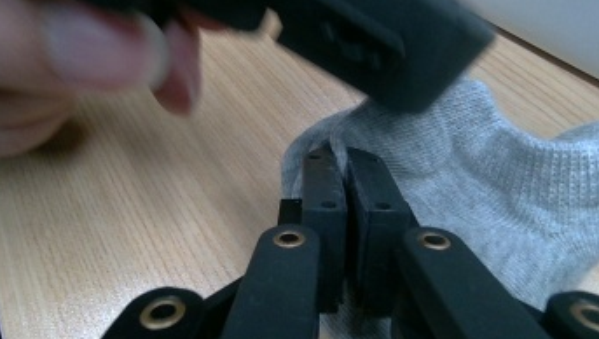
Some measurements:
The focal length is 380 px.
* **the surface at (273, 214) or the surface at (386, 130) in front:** the surface at (386, 130)
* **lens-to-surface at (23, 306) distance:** 4.4 inches
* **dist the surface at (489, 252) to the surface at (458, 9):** 2.3 inches
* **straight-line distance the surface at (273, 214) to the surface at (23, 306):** 3.0 inches
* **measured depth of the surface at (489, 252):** 3.6 inches
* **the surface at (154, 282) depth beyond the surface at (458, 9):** 1.6 inches
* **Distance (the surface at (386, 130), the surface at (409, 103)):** 0.6 inches
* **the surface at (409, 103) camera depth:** 3.2 inches
